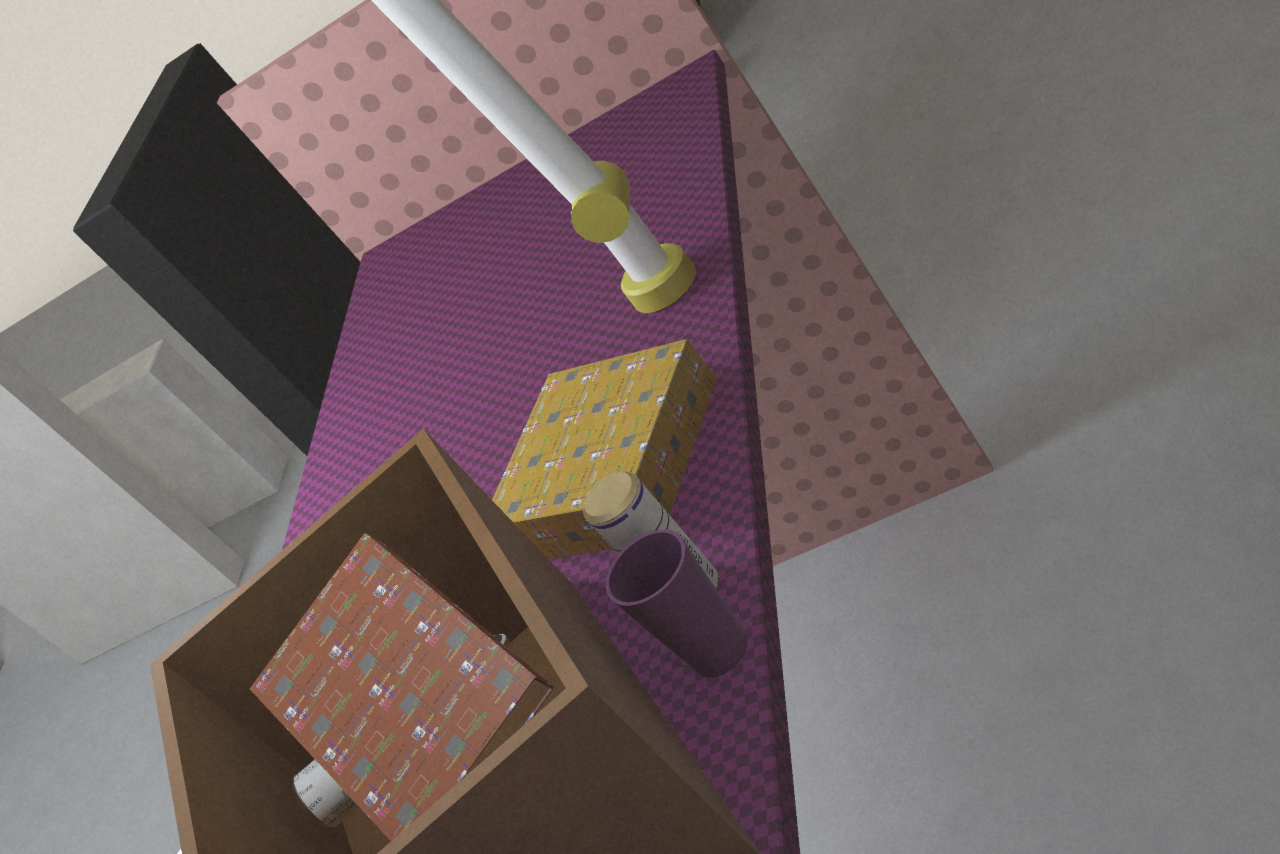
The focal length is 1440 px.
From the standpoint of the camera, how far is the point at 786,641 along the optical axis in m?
2.44

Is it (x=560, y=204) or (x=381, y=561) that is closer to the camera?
(x=381, y=561)

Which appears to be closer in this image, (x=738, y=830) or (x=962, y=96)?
(x=738, y=830)

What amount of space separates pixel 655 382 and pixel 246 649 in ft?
1.45

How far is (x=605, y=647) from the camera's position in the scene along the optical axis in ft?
3.76

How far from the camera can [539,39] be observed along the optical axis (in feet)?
6.37

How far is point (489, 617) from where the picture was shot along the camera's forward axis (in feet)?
4.24

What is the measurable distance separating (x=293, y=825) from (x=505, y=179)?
1.11 m

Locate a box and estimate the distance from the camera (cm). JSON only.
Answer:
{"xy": [603, 438], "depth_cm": 134.7}

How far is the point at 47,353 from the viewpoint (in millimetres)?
5915

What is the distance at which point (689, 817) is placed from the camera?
3.101ft

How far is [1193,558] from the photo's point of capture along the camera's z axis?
209.4 centimetres

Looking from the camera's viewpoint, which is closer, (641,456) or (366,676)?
(366,676)

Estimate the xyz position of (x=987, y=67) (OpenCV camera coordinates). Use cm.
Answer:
(80.4, -83.2, 332.4)

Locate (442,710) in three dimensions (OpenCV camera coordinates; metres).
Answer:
(-0.135, 0.194, 0.983)

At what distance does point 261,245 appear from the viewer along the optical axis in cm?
256.7

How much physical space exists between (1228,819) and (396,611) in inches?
48.92

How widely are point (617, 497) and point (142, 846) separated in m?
2.39

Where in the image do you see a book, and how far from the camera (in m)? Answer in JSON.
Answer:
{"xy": [395, 687], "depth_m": 1.012}
